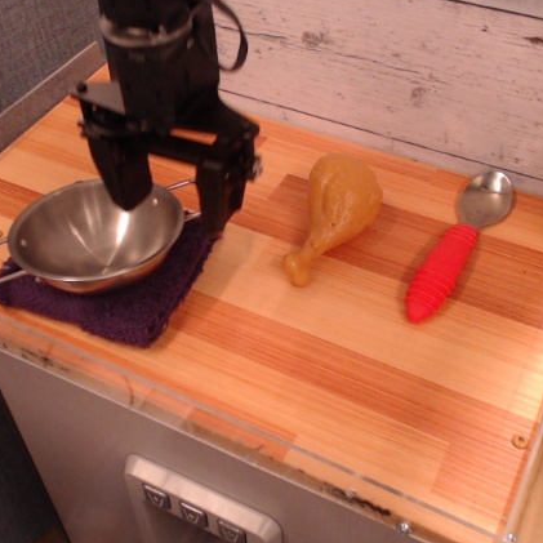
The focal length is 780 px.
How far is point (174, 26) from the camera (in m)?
0.341
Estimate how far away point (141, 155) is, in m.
0.422
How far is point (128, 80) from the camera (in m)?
0.362
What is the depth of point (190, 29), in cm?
35.8
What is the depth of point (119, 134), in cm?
39.9
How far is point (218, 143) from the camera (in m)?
0.372
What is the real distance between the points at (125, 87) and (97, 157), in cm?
5.3
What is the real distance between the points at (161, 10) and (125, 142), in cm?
8.7
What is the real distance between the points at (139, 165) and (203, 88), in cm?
6.5
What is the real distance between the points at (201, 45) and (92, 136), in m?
0.073
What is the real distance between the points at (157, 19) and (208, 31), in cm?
4.3
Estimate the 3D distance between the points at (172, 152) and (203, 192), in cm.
2.7
